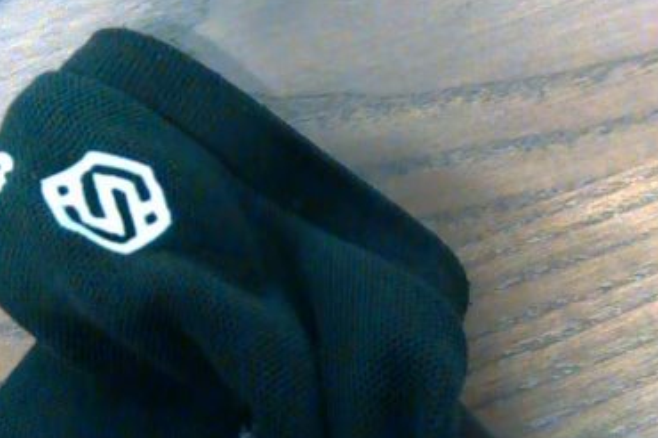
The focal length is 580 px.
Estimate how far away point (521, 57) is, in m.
0.122
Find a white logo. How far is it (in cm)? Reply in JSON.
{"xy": [105, 198], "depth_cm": 9.8}
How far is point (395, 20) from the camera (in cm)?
12.5
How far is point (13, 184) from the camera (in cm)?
9.7
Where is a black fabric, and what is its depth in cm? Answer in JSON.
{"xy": [271, 324], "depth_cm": 9.4}
